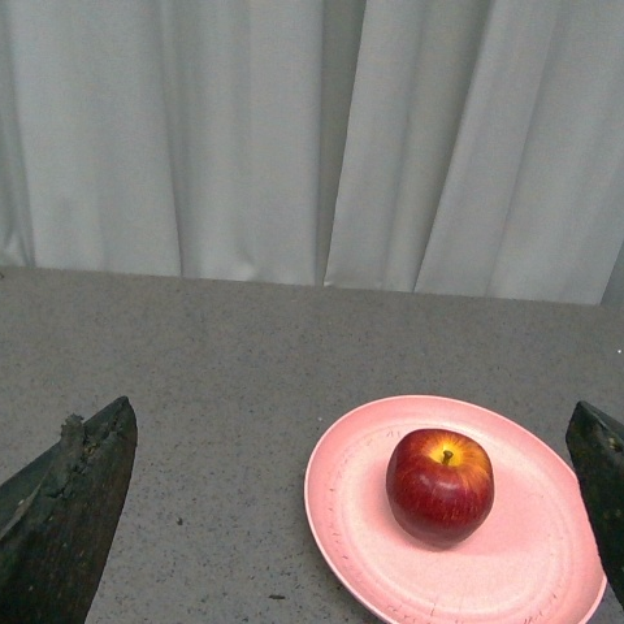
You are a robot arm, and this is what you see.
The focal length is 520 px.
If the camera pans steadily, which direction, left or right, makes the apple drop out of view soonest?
left
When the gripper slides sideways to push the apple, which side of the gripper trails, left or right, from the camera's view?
left
